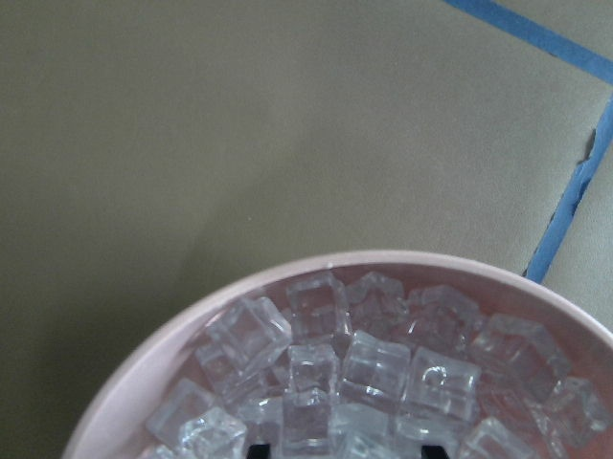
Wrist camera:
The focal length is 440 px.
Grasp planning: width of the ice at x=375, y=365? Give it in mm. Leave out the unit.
24
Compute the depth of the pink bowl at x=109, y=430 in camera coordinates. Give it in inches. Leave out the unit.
5.6
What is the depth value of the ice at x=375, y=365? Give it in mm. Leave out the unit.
172
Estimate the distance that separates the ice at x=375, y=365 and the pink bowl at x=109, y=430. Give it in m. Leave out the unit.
0.096
